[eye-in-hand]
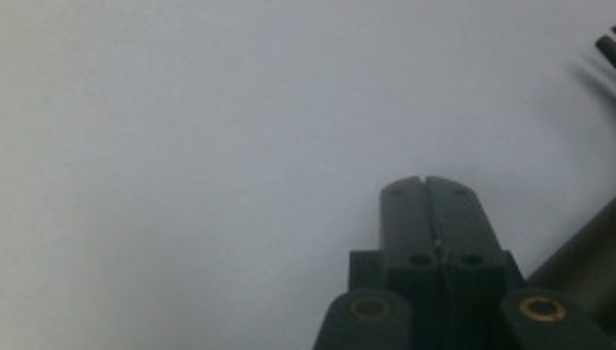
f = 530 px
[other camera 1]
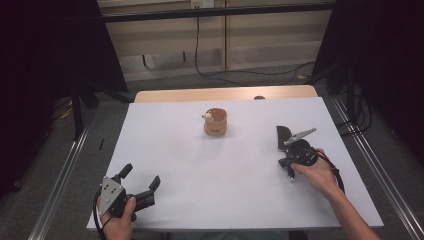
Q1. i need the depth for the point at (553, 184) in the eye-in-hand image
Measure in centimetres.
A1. 10.9

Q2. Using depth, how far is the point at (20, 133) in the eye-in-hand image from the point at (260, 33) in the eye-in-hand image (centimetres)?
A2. 6.3

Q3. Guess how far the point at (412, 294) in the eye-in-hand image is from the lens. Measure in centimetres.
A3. 7.3

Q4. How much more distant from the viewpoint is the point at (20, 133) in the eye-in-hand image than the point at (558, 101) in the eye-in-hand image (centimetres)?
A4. 2.6

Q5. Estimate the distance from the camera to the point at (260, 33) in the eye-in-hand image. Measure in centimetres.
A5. 13.3

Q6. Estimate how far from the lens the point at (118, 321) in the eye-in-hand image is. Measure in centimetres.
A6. 12.1

